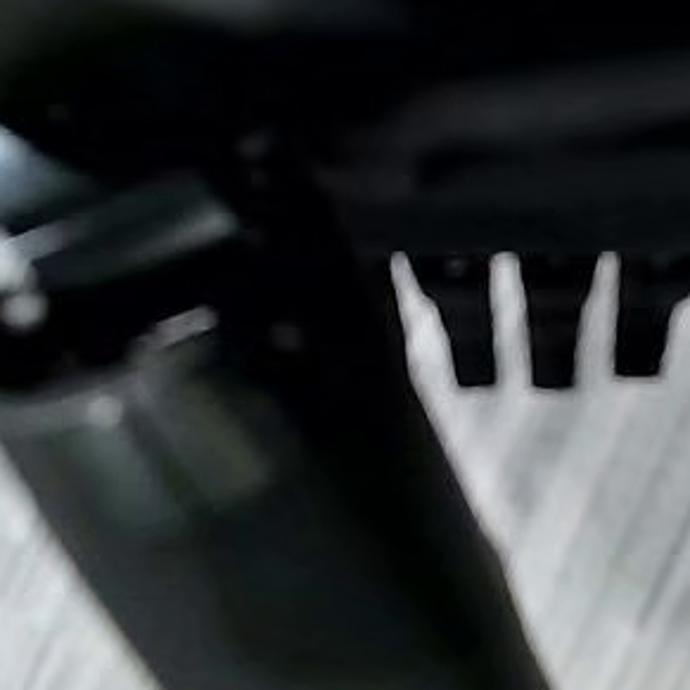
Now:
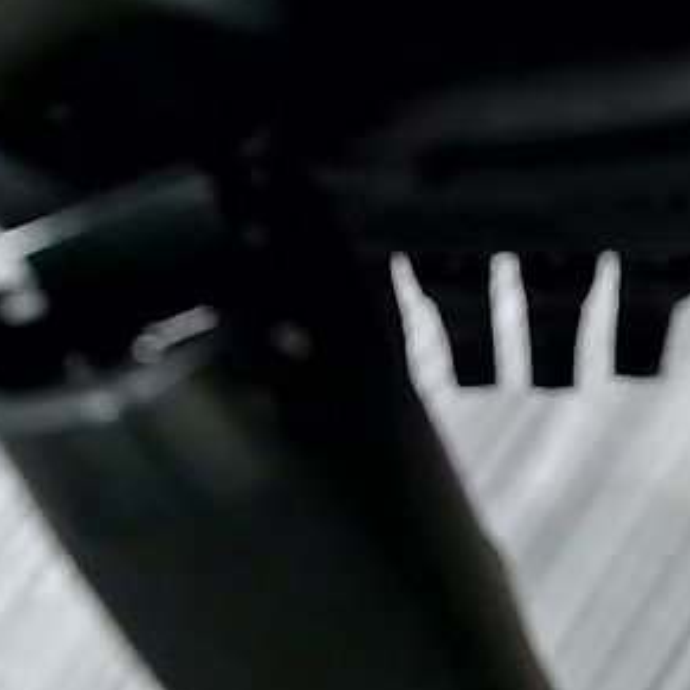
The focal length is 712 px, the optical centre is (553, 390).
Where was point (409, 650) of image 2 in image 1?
on the gripper
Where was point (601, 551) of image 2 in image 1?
[598, 445]
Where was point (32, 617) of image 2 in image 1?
hidden
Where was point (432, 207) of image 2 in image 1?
on the gripper
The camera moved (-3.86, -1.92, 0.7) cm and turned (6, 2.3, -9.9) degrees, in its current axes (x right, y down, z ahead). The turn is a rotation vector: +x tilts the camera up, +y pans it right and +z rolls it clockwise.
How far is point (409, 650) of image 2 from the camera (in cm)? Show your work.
In image 1: it moves with the camera, so can't triangulate
Depth by eye ≈ 6.8 cm
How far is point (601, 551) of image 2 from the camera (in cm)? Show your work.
In image 1: (598, 445)
Lens distortion: small
Corrected for the turn = (598, 445) rotated by (-6, -2.3, 9.9) degrees = (553, 525)
Disparity in x = 553 − 601 = -48 px
Pixels from centre = 553 − 553 = 0 px
Depth = (focal length × move right − pixels from centre × move ahead) / disparity = (712 × (-3.86) − 0 × 0.7) / (-48) = (-2748.32 − 0) / (-48) = -2748.32 / (-48) = 57.3 cm
